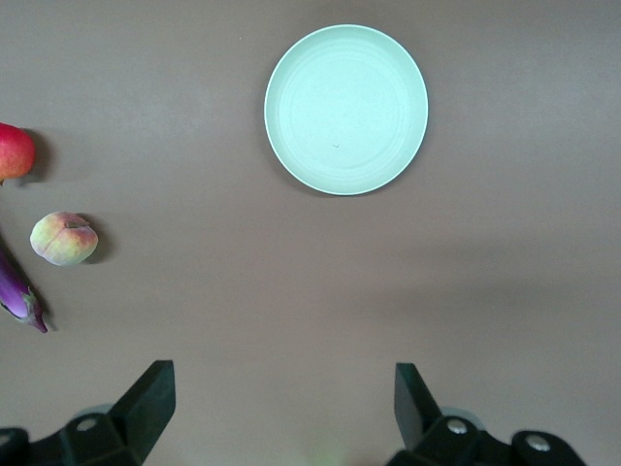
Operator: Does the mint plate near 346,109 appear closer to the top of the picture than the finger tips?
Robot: Yes.
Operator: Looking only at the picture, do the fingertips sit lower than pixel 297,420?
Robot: No.
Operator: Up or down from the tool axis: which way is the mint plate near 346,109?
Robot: The gripper should go up.
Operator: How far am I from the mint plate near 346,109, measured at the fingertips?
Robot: About 17.5 inches from the mint plate near 346,109.
